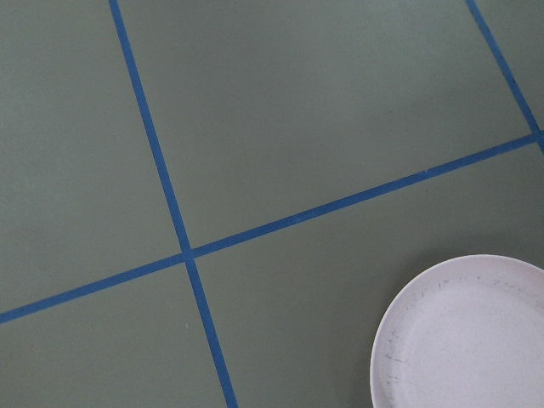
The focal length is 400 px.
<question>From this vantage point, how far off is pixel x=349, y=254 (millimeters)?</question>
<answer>410 millimeters</answer>
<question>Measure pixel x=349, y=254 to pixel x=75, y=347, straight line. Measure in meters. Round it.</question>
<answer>0.29 meters</answer>
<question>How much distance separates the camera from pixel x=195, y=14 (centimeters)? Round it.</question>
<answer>46 centimeters</answer>
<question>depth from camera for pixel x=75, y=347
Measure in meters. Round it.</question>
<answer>0.40 meters</answer>
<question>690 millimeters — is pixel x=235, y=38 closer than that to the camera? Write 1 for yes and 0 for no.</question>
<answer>1</answer>
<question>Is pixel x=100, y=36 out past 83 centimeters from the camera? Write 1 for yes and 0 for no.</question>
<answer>0</answer>
